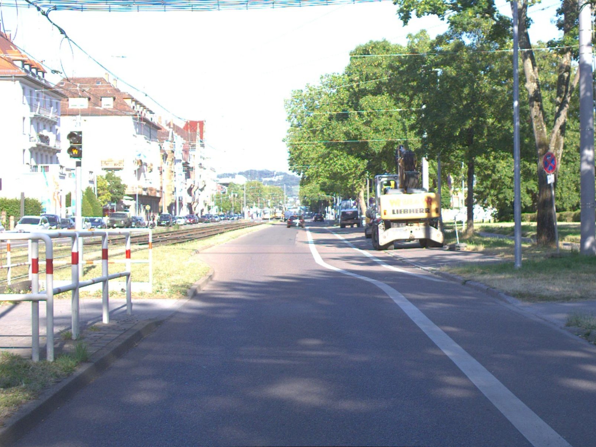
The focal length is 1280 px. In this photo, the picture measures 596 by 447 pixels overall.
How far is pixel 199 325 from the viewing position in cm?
1665

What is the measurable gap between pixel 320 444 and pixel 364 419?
41.3 inches

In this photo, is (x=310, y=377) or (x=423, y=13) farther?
(x=423, y=13)

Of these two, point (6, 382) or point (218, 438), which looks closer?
point (218, 438)

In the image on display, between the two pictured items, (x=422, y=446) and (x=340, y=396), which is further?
(x=340, y=396)

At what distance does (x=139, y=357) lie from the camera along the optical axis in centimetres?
1304

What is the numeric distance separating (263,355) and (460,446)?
514 centimetres

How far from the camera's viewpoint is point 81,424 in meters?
9.08

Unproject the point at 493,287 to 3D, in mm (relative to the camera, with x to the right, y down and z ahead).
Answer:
(3786, 1219, 24643)

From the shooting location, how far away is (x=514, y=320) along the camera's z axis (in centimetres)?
1807

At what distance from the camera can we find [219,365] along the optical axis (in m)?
12.5

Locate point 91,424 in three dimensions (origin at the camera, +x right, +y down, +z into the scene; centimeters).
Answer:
(-147, 142, 910)

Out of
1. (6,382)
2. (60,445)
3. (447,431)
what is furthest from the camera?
(6,382)

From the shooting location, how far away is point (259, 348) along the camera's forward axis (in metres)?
13.9

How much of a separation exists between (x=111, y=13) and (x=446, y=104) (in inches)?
1078

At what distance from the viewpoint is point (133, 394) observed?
10.7 metres

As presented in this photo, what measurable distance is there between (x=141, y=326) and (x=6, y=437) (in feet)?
24.5

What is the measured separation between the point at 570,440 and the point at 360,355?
4936 mm

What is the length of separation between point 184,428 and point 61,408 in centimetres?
101

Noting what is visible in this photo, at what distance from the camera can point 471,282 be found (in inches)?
1084

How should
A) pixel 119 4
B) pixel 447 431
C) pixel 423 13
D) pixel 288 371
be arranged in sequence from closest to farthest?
pixel 447 431
pixel 288 371
pixel 119 4
pixel 423 13

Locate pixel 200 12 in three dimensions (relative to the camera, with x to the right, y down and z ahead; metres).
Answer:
(-2.59, -5.59, 34.05)

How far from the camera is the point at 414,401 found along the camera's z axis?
33.5 feet
